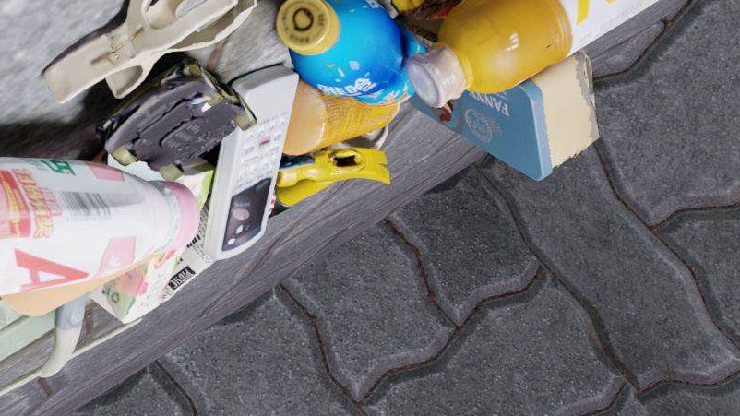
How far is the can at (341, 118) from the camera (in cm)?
68.0
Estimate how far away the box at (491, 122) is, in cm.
63.7
